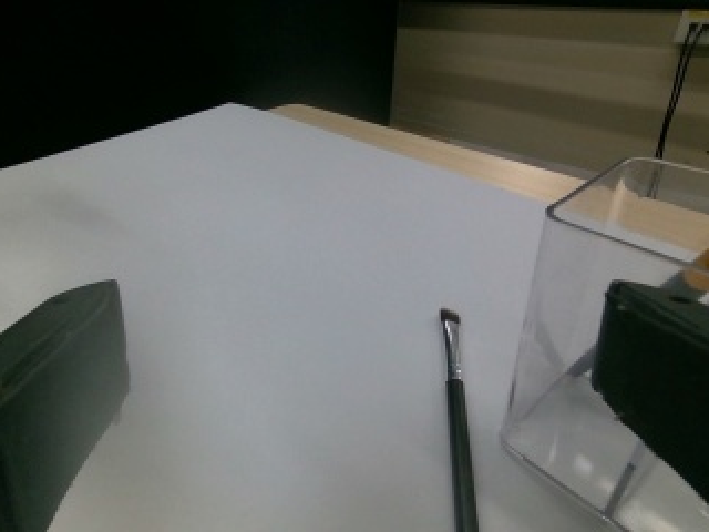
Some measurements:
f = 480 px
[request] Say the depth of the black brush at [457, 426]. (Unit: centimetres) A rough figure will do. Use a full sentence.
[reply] From the viewpoint of this photo, the black brush at [457, 426] is 19 centimetres away.
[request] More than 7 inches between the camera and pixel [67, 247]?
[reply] yep
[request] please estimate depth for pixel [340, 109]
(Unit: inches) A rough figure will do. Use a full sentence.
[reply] Pixel [340, 109] has a depth from the camera of 48 inches.
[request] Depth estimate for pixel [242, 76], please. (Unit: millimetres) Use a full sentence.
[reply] Pixel [242, 76] lies at roughly 940 millimetres from the camera.
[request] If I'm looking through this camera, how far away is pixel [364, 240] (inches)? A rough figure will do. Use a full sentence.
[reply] The distance from the camera to pixel [364, 240] is 13 inches.
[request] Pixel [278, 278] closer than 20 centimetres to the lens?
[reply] nope
